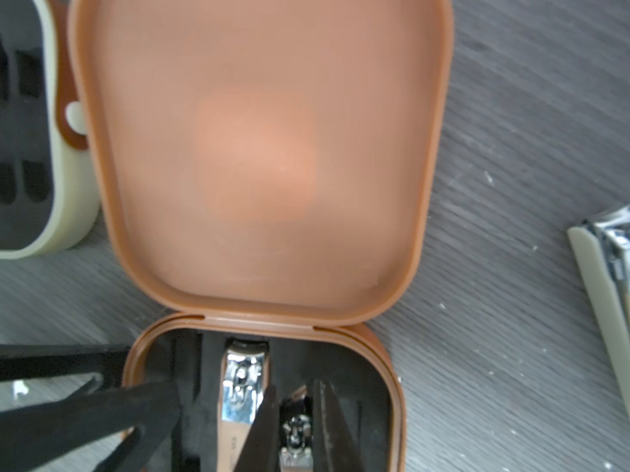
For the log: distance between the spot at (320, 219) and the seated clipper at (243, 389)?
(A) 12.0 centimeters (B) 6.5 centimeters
B
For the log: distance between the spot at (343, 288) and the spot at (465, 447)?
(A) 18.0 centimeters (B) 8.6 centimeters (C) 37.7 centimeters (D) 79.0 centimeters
B
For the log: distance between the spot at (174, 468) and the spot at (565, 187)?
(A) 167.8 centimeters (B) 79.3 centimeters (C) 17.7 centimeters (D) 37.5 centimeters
C
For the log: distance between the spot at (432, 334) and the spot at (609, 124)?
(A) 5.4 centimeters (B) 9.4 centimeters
B
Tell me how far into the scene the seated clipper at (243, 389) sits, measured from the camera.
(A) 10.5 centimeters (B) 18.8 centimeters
A
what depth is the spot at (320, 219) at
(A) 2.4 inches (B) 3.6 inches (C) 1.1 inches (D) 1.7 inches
B
